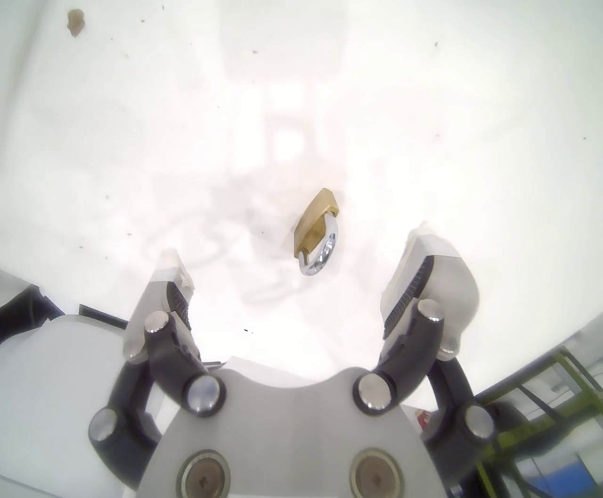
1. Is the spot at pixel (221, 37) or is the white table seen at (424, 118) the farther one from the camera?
white table seen at (424, 118)
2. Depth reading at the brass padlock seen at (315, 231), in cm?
14.6
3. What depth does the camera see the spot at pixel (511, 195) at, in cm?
16.7
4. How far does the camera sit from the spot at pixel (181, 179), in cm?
15.9
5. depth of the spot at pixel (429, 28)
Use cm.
11.6
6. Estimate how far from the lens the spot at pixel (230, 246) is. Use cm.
18.9
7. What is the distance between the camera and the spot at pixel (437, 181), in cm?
16.2
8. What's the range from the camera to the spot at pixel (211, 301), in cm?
22.1
